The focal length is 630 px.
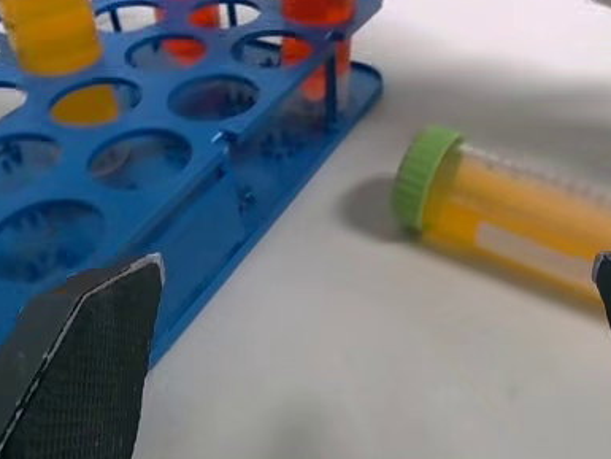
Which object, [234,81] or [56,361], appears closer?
[56,361]

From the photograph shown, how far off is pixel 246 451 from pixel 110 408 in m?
0.083

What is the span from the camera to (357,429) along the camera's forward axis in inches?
6.27

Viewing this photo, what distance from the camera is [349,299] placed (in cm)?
19.1

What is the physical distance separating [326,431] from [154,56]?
14.4 centimetres

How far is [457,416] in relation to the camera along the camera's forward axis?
0.160 metres

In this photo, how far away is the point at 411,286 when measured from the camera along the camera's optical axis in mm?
193

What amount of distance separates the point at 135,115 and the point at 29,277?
5.9cm

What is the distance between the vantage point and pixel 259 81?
0.651 ft

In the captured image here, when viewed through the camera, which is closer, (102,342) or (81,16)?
(102,342)

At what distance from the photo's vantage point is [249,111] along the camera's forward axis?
0.185 metres

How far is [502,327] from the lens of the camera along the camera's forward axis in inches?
7.13

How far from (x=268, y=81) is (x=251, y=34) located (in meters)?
0.036

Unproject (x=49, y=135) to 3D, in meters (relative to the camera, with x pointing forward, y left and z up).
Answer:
(0.179, 0.072, 0.027)

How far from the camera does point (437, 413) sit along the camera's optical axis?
0.529 ft

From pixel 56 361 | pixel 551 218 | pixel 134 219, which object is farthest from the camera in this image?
pixel 551 218

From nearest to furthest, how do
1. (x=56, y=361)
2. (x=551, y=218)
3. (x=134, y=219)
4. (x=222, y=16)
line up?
(x=56, y=361) < (x=134, y=219) < (x=551, y=218) < (x=222, y=16)

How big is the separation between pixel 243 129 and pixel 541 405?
0.110 meters

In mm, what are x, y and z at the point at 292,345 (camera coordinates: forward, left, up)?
(179, 4, -33)

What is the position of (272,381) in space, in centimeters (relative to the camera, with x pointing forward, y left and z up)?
(17.1, 0.9, -4.1)

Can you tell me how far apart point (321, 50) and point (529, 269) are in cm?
10.0

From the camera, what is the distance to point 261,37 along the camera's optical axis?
226mm

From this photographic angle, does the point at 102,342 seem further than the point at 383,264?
No
